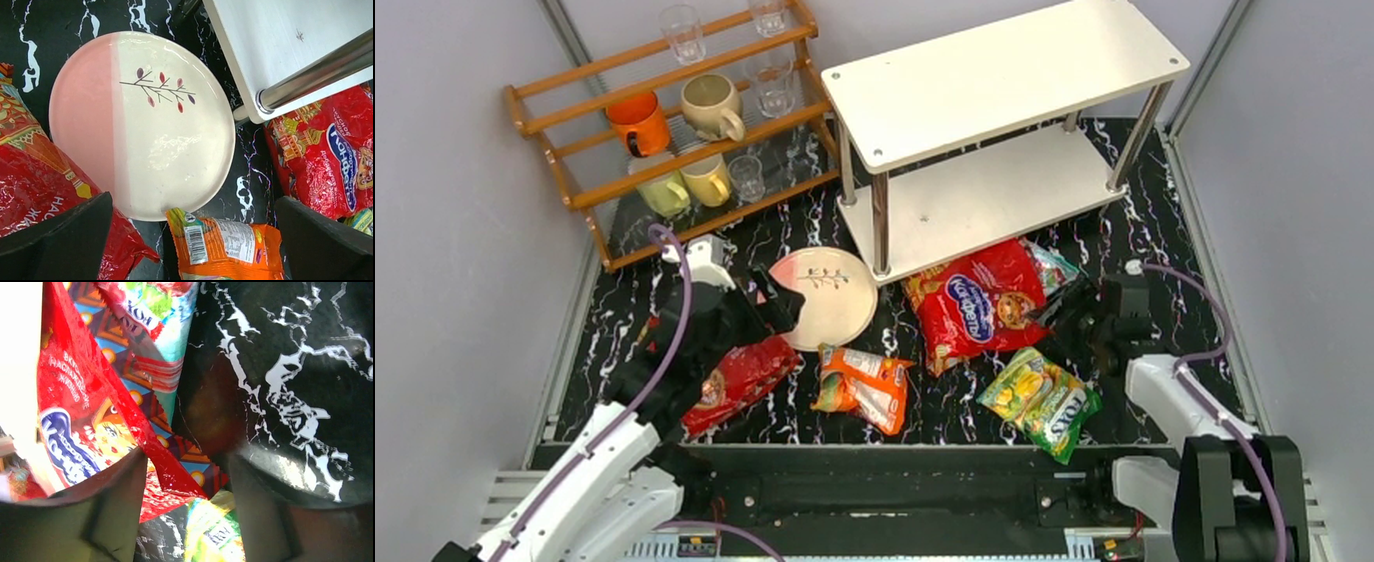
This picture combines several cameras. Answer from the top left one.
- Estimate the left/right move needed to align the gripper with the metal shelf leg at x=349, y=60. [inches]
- For the fingers to line up with the metal shelf leg at x=349, y=60, the hand should shift 4.9 in to the right.
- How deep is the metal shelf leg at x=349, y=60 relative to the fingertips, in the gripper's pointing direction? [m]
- In the gripper's forward direction, the gap from the tips to the metal shelf leg at x=349, y=60 measures 0.129 m.
